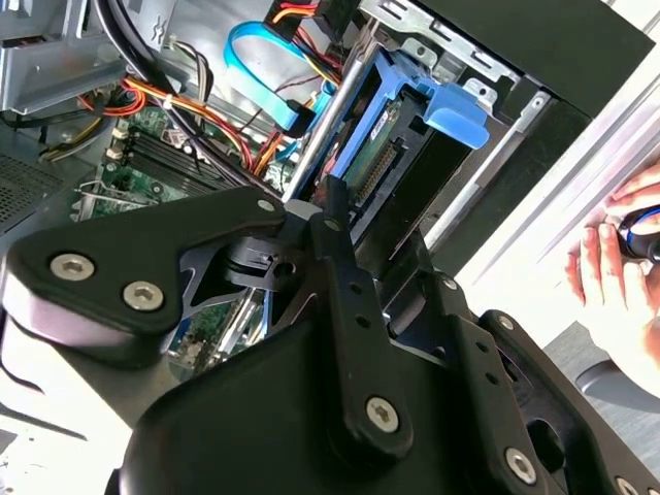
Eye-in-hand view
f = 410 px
**Question:** How far off is the point at column 602, row 458 from whoever took this picture?
[A] 3in
[B] 6in
**Answer:** [A] 3in

**Question:** depth from camera for the point at column 394, row 166
[A] 1in
[B] 2in
[C] 11in
[D] 5in
**Answer:** [D] 5in

**Question:** Compare the point at column 592, row 33 with the point at column 20, row 288: which one is closer to the camera?
[A] the point at column 20, row 288
[B] the point at column 592, row 33
**Answer:** [A] the point at column 20, row 288

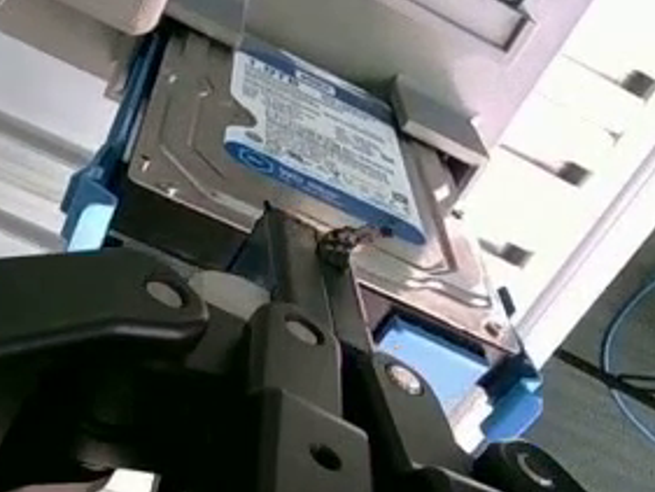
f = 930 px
**Question:** How far off is the point at column 87, row 138 from whoever took this picture?
[A] 14in
[B] 28in
**Answer:** [A] 14in

**Question:** depth from camera for the point at column 159, row 197
[A] 8in
[B] 4in
**Answer:** [A] 8in

**Question:** Compare the point at column 339, row 15 with the point at column 257, row 131: which one is closer to the camera?
[A] the point at column 339, row 15
[B] the point at column 257, row 131
**Answer:** [B] the point at column 257, row 131

